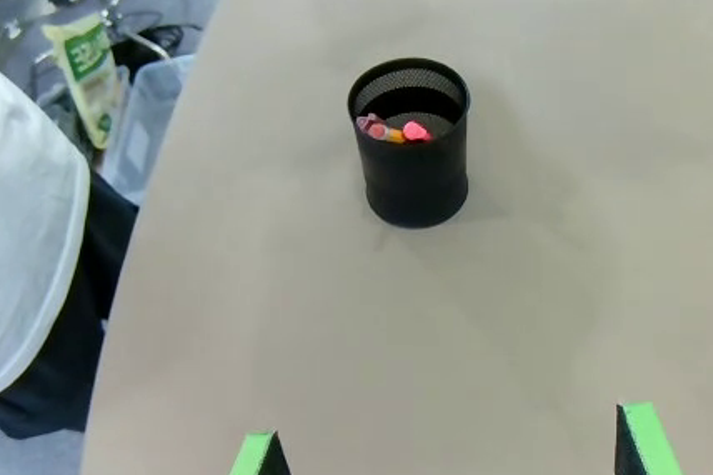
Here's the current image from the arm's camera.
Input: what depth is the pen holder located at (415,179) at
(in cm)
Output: 40.9 cm.
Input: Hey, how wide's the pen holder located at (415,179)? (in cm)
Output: 7.2 cm.
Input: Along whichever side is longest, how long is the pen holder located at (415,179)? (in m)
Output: 0.125 m.
